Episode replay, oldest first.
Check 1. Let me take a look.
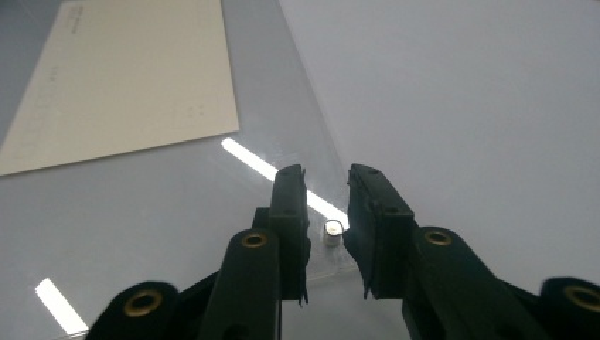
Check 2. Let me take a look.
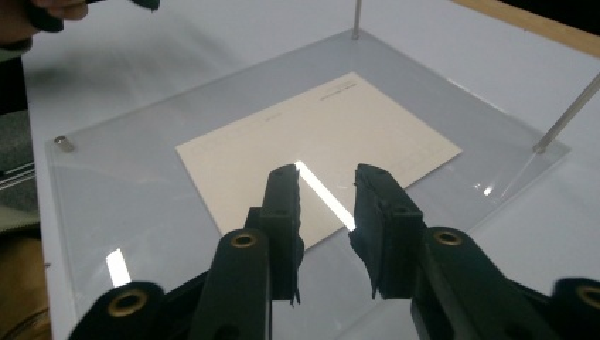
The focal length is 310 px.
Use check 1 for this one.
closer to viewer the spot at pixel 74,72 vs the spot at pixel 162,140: The spot at pixel 162,140.
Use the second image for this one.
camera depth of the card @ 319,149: 24.2 centimeters.
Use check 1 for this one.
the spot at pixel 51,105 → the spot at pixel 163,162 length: 9.8 centimeters.
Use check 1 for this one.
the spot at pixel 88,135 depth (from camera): 18.3 centimeters.
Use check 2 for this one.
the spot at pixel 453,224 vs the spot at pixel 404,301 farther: The spot at pixel 453,224.
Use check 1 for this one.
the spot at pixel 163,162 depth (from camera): 17.0 centimeters.
